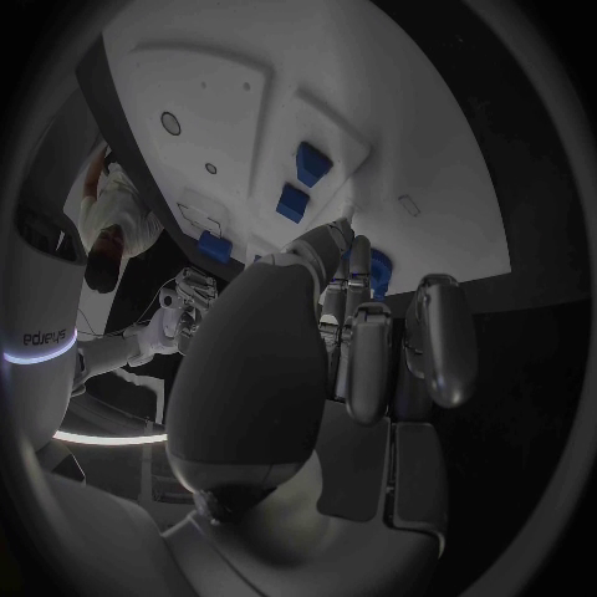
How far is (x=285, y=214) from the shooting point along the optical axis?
0.127 m

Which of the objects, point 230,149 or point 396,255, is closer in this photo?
point 230,149

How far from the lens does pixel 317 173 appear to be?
8.8cm

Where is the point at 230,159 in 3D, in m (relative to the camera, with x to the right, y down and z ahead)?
(-0.057, -0.091, 0.112)

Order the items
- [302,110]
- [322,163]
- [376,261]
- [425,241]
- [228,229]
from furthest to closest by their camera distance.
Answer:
[228,229] → [376,261] → [425,241] → [322,163] → [302,110]

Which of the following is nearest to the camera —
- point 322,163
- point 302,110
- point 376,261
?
point 302,110

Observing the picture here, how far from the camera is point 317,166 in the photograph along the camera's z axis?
3.48 inches

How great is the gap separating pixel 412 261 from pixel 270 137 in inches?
6.31

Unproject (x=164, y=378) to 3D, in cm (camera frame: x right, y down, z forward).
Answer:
(-111.1, 52.2, 104.2)

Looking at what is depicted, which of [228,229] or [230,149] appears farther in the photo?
[228,229]

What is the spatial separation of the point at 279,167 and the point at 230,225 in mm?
150

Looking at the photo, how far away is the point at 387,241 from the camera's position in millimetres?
145

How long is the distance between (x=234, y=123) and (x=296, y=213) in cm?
7.0

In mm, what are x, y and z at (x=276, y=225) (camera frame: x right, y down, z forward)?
(-28, -68, 187)

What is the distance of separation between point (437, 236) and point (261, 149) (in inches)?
6.03

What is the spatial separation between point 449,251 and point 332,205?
114 mm

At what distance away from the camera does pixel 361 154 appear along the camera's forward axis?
0.263 feet

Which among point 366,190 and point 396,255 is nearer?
point 366,190

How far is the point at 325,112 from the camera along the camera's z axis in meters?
0.069

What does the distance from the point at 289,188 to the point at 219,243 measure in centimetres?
20.4

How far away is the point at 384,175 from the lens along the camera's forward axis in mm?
93

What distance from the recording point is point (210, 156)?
0.111 meters

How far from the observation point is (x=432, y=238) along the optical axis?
0.114 m
